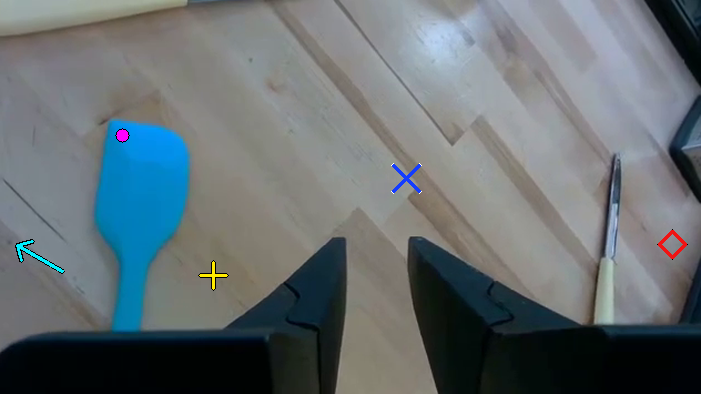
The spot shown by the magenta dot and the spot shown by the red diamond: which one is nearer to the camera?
Closer: the spot shown by the magenta dot
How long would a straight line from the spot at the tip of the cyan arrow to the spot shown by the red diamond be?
They're about 19.9 inches apart.
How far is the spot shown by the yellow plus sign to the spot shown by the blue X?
It's about 5.3 inches.
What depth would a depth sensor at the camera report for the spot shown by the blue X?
Around 9.6 inches.
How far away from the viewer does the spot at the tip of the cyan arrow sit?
Approximately 6.1 inches.
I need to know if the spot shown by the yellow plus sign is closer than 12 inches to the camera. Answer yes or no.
yes
